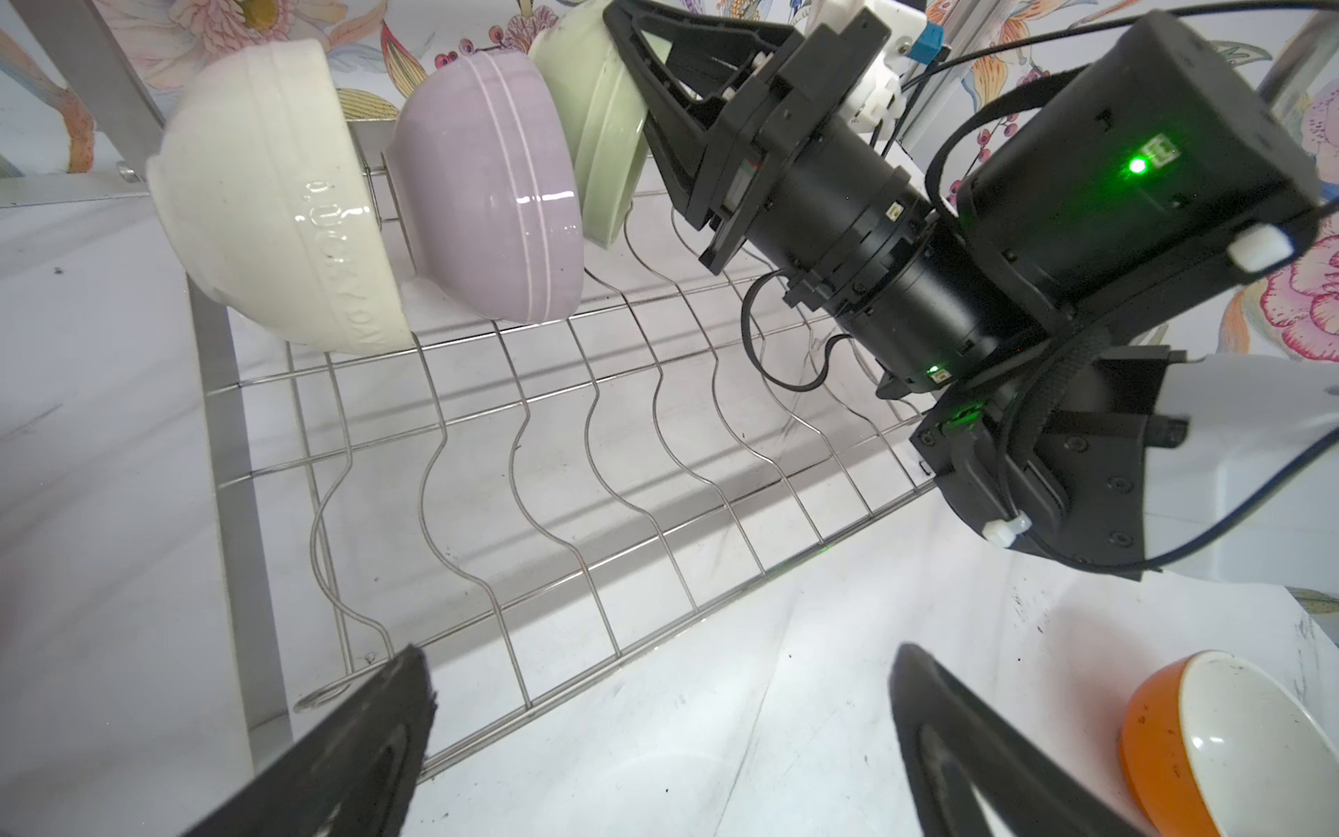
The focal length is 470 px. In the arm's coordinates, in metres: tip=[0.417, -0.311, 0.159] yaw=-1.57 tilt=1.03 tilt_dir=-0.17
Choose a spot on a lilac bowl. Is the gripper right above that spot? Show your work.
Lilac bowl: pixel (476, 155)
Going straight down, the gripper lands at: (572, 697)
Offset right in the picture ~ -0.065 m
Offset up in the picture ~ 0.165 m
Picture right, in the arm's axes = (cos(yaw), sin(yaw)) = (cos(-1.57), sin(-1.57)) = (0.001, -1.000)
Picture up, in the arm's axes = (-sin(yaw), cos(yaw)) = (1.000, 0.001)
Move = offset right * picture right + offset up * picture up = -0.065 * (0.001, -1.000) + 0.165 * (1.000, 0.001) = (0.165, 0.065) m
New position = tip + move = (0.417, -0.311) + (0.165, 0.065) = (0.582, -0.246) m
Distance to move = sqrt(0.165**2 + 0.065**2) = 0.177 m
Lined up (within 0.02 m)? 0.177 >= 0.02, so no
